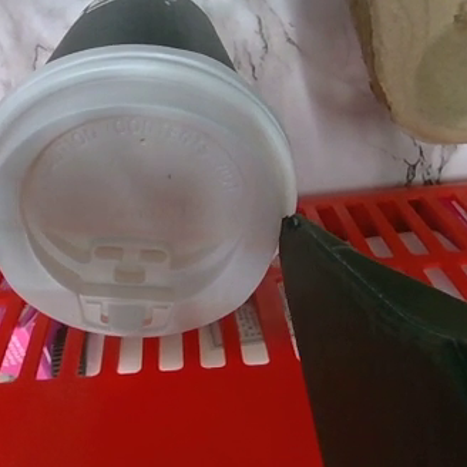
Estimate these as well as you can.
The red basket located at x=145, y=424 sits 0.07 m from the gripper's fingertips.
